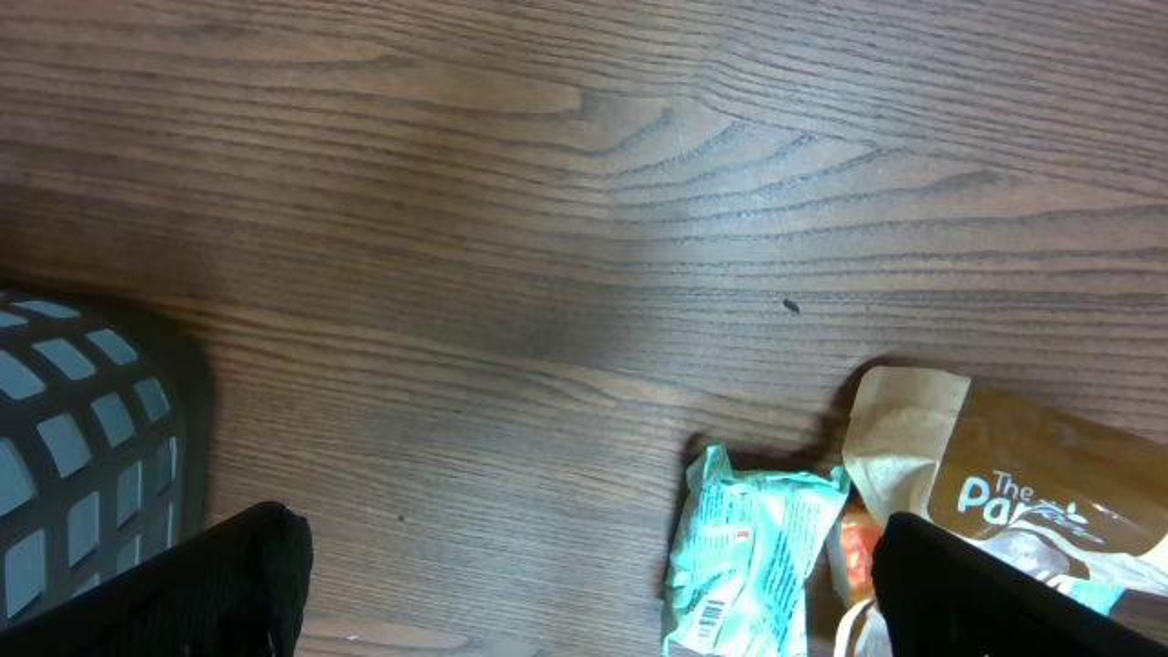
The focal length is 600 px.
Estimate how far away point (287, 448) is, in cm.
29.4
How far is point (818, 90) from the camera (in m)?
0.25
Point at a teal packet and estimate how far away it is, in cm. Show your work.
Location: (760, 517)
Edge pixels: (674, 547), (810, 572)
Span in pixels = sqrt((810 - 674)**2 + (572 - 547)**2) = 138 px
Real span ~ 6.3 cm
Distance from the camera = focal length * real span / span in pixels = 600 * 6.3 / 138 = 27.4 cm
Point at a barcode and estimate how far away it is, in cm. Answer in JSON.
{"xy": [712, 614], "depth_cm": 28.6}
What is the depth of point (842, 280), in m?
0.27
